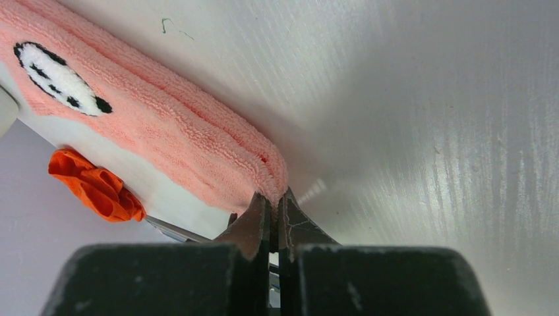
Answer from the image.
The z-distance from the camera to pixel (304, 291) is 32 mm.
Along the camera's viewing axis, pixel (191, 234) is 557 mm out.
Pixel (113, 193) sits 496 mm from the camera.
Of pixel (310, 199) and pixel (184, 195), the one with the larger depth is pixel (184, 195).
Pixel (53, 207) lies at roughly 627 mm from the camera.
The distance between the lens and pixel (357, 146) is 121 mm.
